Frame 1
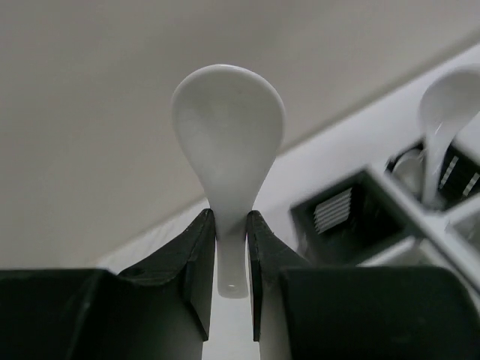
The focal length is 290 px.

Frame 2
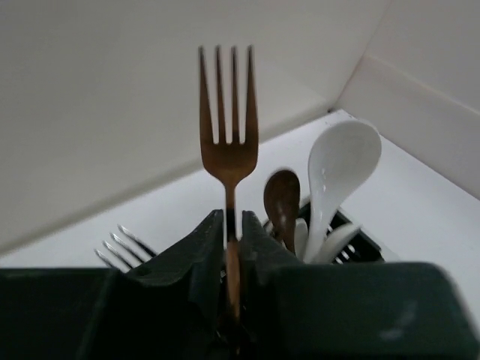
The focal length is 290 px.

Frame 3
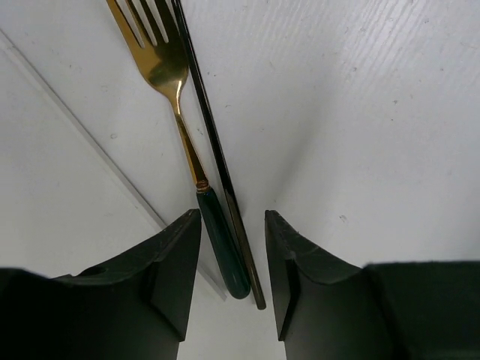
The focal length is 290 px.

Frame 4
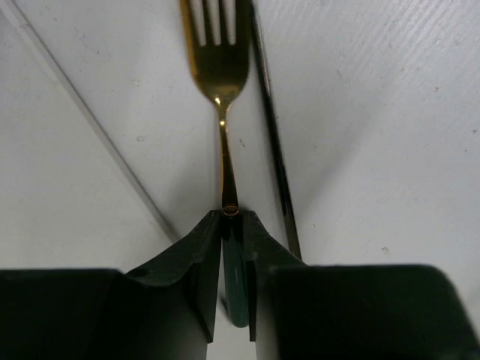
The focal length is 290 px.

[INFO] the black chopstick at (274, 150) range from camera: 0.133 m.
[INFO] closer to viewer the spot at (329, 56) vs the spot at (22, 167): The spot at (329, 56).
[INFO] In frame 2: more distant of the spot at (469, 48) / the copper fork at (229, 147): The spot at (469, 48).
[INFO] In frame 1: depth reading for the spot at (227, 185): 0.137 m.
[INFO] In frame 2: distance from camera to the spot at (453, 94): 0.600 m.
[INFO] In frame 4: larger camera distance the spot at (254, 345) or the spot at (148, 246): The spot at (148, 246).
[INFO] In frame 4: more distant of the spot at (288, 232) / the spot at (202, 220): The spot at (288, 232).
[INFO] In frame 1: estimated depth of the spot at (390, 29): 0.467 m.
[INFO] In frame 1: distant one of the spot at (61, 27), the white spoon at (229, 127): The spot at (61, 27).
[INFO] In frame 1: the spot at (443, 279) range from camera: 0.034 m.
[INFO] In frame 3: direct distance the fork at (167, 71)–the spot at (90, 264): 0.133 m.
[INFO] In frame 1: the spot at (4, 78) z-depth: 0.276 m.
